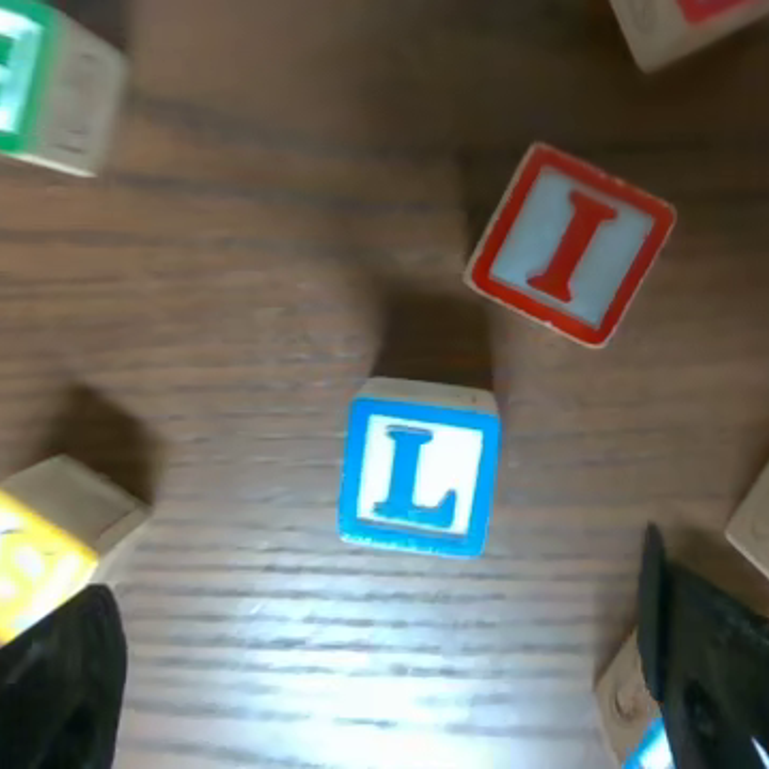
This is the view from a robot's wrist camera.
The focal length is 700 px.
What move do the gripper fingers need, in their own frame, to reach the blue cube located at <424, 441>?
Approximately 1.1 cm to the right, 0.4 cm up and 4.7 cm forward.
Which one is the hand closer to, the green-lettered cube located at <16, 77> or the yellow cube located at <48, 532>?
Looks like the yellow cube.
